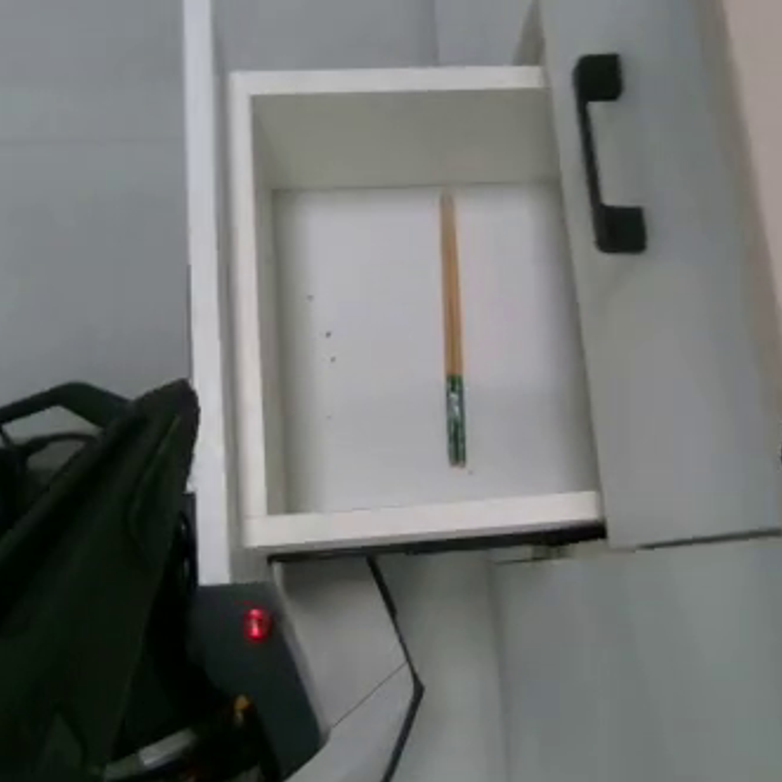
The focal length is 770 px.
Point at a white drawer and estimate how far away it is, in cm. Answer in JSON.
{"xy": [622, 424], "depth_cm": 40.2}
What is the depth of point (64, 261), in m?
1.010
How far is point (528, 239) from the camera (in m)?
0.657
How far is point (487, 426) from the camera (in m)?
0.629
